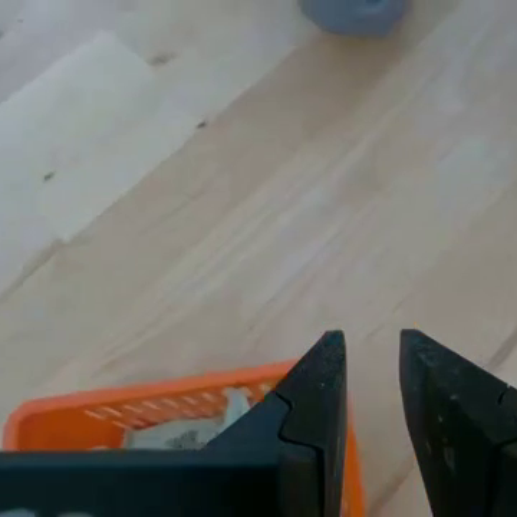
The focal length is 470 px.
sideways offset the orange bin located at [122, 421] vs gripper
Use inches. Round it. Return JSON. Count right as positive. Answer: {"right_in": -4}
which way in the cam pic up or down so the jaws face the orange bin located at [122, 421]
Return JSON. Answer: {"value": "down"}
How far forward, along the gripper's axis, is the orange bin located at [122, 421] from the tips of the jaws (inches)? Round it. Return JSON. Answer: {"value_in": 2}
